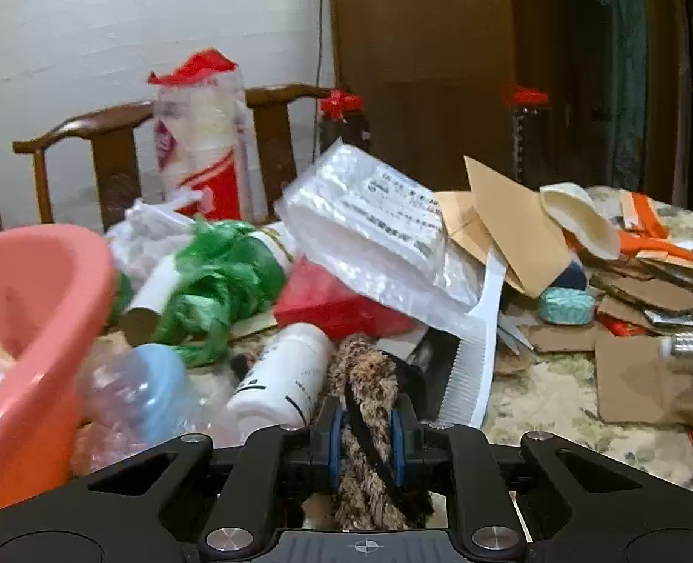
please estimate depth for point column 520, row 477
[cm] The camera is 8.6 cm from point column 520, row 477.
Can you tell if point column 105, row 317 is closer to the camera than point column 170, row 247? yep
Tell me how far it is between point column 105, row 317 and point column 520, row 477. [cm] Just about 14.7 cm.
